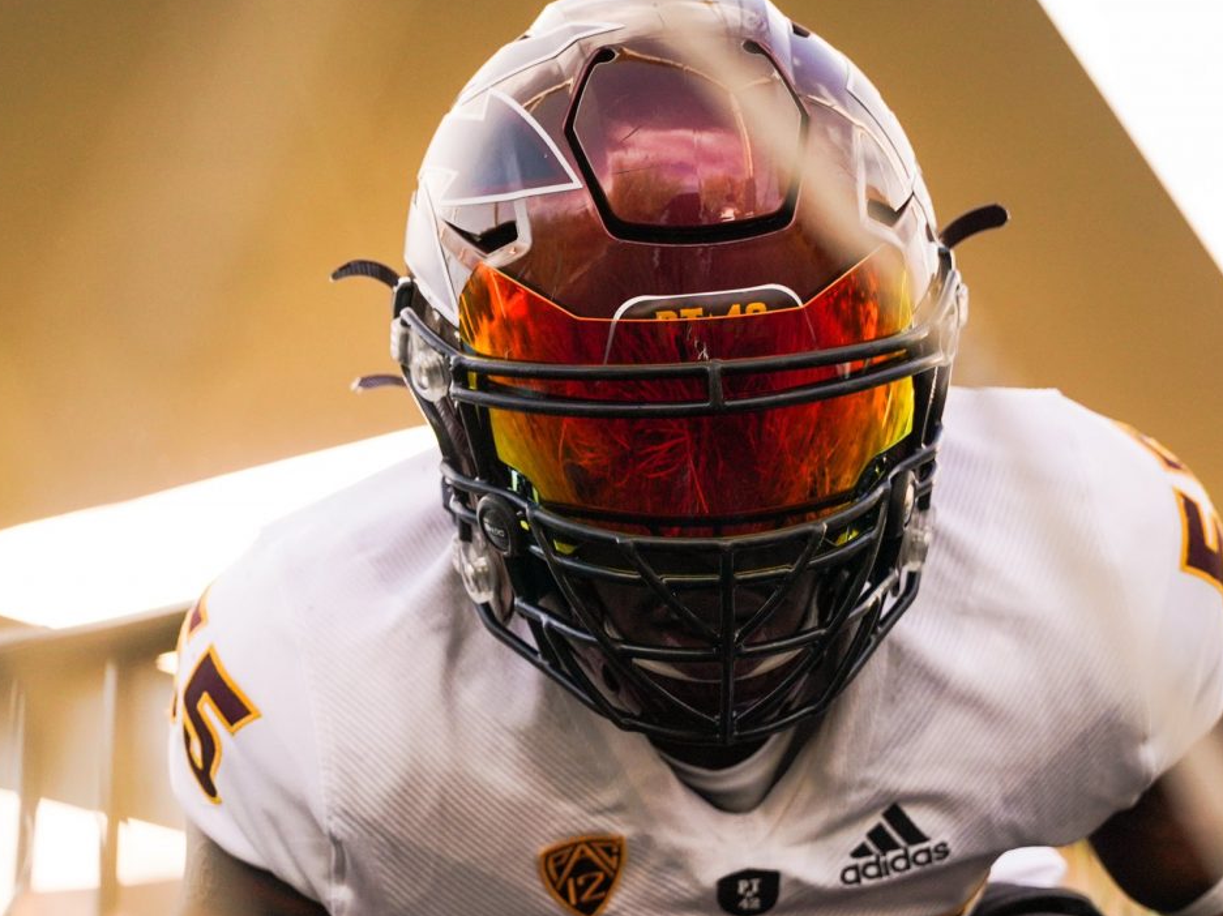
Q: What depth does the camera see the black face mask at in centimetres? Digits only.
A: 94.1
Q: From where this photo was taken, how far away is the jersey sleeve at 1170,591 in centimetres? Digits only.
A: 106.1
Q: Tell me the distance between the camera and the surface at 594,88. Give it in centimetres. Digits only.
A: 95.7
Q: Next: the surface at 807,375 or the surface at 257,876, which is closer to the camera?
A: surface at 807,375
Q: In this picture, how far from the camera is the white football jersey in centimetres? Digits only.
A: 105.3
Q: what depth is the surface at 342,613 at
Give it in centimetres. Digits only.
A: 106.5
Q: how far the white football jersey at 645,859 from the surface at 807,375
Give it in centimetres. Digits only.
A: 25.8
